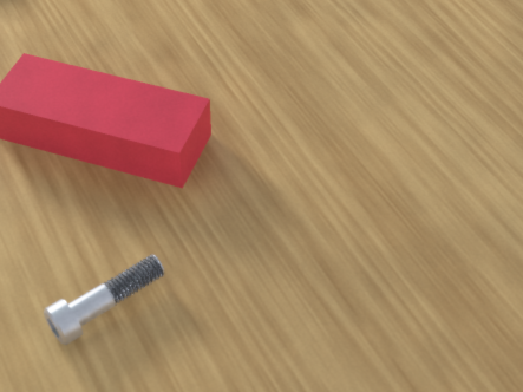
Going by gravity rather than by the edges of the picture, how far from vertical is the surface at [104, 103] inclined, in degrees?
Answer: 90
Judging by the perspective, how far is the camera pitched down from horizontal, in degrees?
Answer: 49
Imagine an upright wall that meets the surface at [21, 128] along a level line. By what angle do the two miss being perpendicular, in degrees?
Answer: 90
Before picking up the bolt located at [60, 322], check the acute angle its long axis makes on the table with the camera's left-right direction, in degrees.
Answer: 38
